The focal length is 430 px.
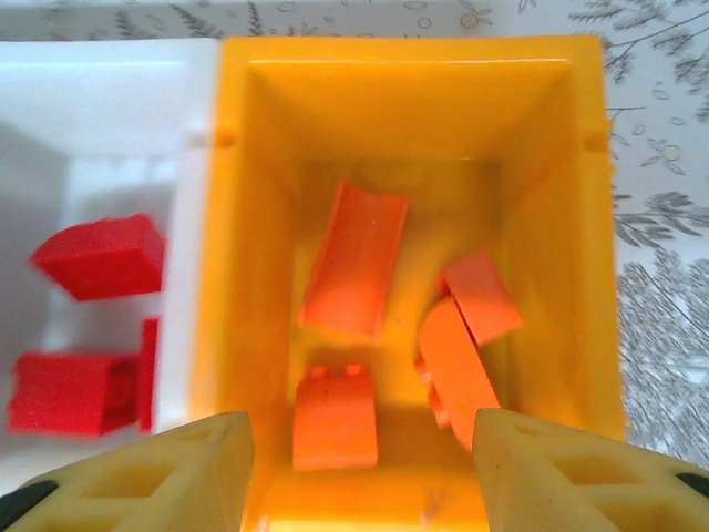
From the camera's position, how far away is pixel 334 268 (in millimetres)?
181

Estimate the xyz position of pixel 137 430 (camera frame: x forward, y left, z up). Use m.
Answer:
(0.200, 0.103, -0.077)

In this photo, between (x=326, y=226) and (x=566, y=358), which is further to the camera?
(x=326, y=226)

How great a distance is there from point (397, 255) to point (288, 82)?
9.1cm

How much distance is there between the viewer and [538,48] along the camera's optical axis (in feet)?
0.428

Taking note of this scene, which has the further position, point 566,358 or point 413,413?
point 413,413

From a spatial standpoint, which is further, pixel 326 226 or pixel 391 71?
pixel 326 226

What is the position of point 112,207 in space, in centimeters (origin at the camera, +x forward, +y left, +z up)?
(21.5, 12.3, 2.9)

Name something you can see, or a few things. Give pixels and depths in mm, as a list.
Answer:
- orange-yellow bin (565, 223): 133 mm
- white bin (100, 123): 176 mm

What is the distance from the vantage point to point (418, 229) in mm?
201

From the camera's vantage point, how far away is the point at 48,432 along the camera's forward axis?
17.1cm

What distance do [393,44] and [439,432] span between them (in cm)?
15.3

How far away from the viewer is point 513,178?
18.7cm

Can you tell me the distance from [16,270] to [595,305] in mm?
230

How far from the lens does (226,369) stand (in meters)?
0.126

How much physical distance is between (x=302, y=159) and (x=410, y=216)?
0.058 metres

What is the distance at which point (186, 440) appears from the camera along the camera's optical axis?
3.03 inches

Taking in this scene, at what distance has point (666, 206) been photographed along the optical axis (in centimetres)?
19.9
